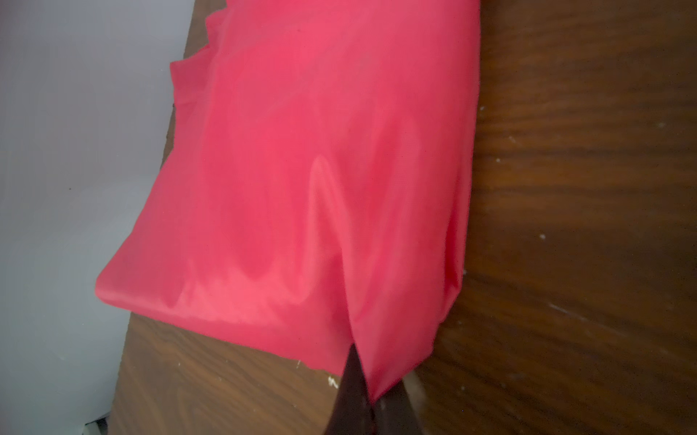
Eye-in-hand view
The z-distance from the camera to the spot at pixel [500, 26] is 10.5 cm.
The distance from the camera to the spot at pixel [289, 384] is 14.2 cm.
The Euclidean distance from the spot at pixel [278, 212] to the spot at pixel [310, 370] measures 9.0 cm.
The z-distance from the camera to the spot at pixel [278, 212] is 9.5 cm.
